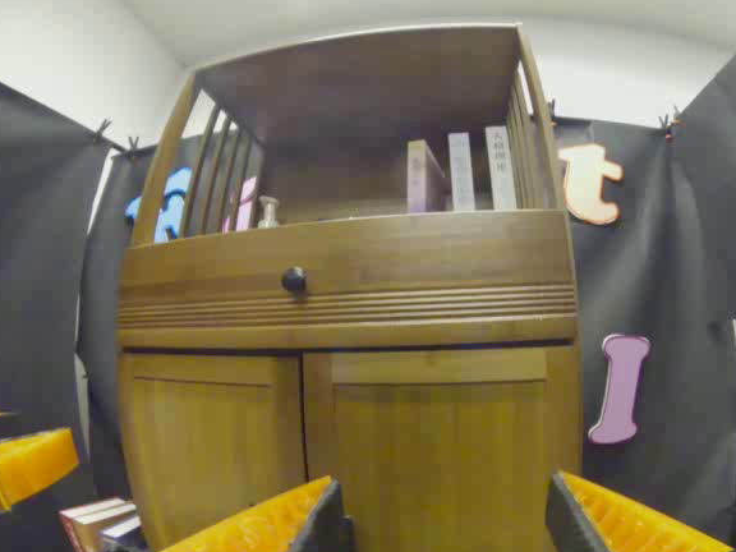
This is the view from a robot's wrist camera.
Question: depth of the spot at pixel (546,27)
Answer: 138.4 centimetres

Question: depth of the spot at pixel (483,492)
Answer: 33.3 centimetres

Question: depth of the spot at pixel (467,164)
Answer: 71.2 centimetres

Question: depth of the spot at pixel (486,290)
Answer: 38.8 centimetres

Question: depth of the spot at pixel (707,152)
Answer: 80.2 centimetres

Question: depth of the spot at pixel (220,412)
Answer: 41.8 centimetres

